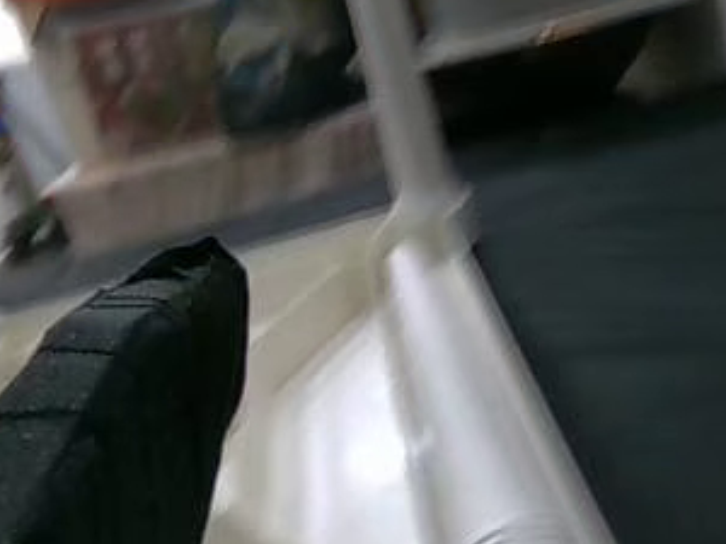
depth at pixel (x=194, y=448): 9 cm
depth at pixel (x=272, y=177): 124 cm
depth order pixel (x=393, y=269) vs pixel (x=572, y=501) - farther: Pixel (x=393, y=269)
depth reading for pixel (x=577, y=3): 88 cm
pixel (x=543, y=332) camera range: 49 cm
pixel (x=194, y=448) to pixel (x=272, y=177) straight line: 116 cm
